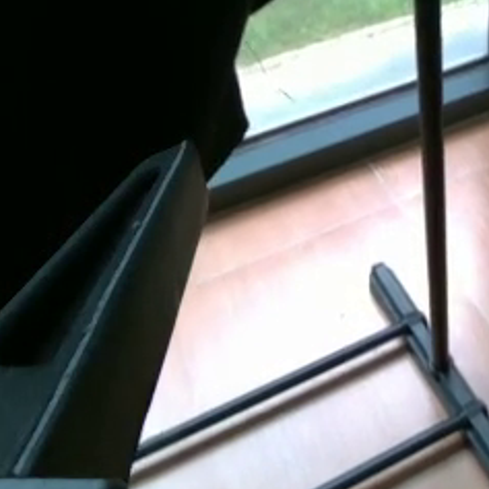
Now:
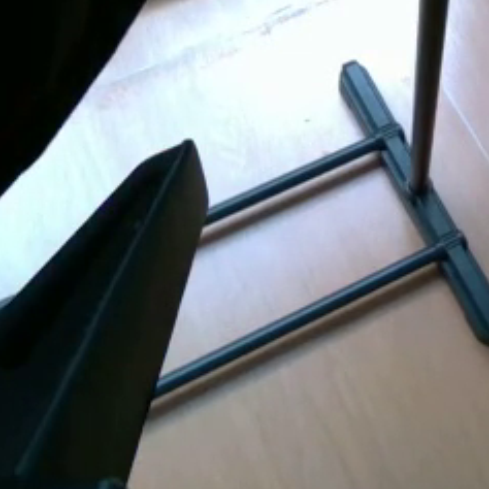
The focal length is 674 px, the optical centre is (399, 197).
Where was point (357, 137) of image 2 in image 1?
[386, 324]
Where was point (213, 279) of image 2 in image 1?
[258, 458]
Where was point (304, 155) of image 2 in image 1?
[339, 345]
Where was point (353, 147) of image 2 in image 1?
[382, 333]
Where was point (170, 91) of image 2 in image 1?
[225, 297]
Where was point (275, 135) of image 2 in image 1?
[314, 328]
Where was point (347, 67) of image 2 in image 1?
[376, 268]
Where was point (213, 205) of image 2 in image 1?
[259, 388]
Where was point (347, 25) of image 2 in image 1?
[376, 237]
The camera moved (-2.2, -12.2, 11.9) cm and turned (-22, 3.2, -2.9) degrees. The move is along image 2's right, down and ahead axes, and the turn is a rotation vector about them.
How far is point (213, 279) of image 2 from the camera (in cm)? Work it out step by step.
Same point in image 1: (258, 458)
Lens distortion: small
Without the rotation = (258, 458) rotated by (22, -3.2, 2.9) degrees = (223, 181)
Disparity in y = 181 - 279 = -98 px
Pixels from centre = 181 - 197 = -16 px
Depth = (focal length * move down - pixels from centre * move ahead) / disparity = (674 * (-12.2) - (-16) * 11.9) / (-98) = (-8222.8 - (-190.4)) / (-98) = -8032.4 / (-98) = 82.0 cm
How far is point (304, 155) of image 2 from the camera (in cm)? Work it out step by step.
Same point in image 1: (339, 345)
Lens distortion: small
Without the rotation = (339, 345) rotated by (22, -3.2, 2.9) degrees = (300, 79)
Disparity in y = 79 - 155 = -76 px
Pixels from centre = 79 - 197 = -118 px
Depth = (focal length * move down - pixels from centre * move ahead) / disparity = (674 * (-12.2) - (-118) * 11.9) / (-76) = (-8222.8 - (-1404.2)) / (-76) = -6818.6 / (-76) = 89.7 cm
